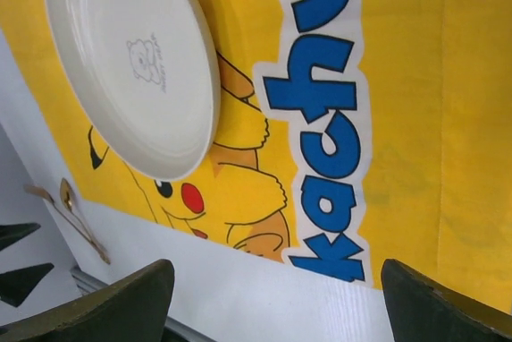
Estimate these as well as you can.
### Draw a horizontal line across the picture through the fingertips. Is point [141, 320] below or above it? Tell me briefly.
In the picture, point [141, 320] is below the fingertips.

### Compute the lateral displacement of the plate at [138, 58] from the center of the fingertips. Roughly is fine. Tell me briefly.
Just about 0.12 m to the left.

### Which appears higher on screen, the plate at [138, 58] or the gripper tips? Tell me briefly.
The plate at [138, 58] is higher in the picture.

